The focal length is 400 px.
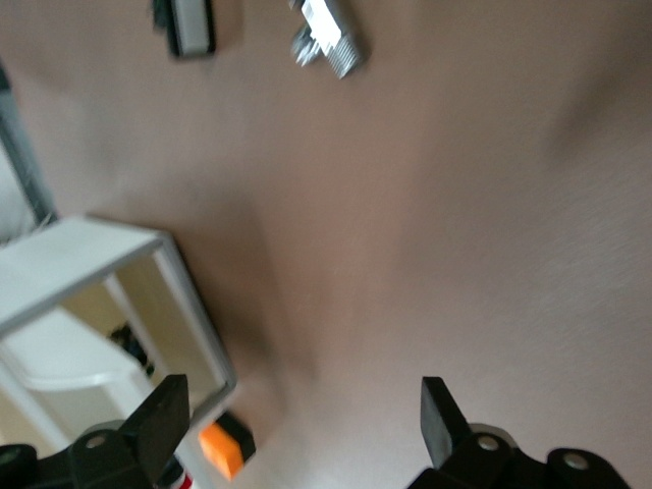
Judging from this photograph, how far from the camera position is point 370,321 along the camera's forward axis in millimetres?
344

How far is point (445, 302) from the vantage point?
11.01 inches

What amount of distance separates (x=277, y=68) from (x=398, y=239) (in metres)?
0.15

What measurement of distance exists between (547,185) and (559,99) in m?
0.04

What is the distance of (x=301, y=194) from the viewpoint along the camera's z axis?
323 millimetres

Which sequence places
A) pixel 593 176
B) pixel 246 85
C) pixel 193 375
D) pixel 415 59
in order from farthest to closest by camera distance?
1. pixel 193 375
2. pixel 246 85
3. pixel 415 59
4. pixel 593 176

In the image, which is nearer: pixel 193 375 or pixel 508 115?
pixel 508 115

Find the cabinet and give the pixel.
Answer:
(93, 305)

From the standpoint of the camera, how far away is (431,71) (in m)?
0.21

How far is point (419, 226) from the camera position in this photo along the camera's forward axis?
264 mm

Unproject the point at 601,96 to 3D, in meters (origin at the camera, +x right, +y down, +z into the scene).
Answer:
(0.118, -0.066, 0.170)

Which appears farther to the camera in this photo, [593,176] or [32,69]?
[32,69]

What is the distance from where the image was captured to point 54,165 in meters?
0.71

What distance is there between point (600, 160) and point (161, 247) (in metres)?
0.47

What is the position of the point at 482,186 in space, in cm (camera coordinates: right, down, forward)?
(8.7, -3.5, 22.3)

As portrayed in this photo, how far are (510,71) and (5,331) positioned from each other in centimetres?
49.2

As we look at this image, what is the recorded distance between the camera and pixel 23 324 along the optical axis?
40.6 centimetres

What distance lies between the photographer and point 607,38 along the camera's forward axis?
16.0cm
